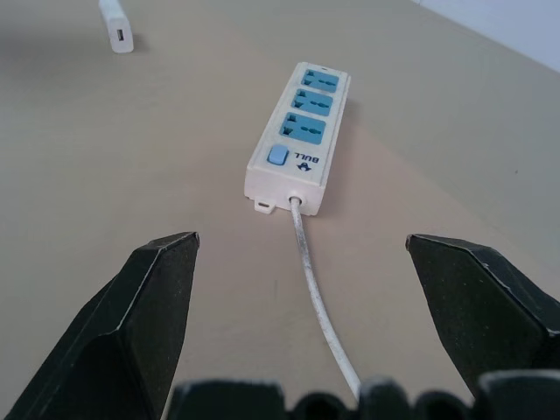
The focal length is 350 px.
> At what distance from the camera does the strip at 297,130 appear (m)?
About 0.273 m.
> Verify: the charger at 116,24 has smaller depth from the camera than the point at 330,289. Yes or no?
No.
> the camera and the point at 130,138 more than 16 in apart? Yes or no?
No.
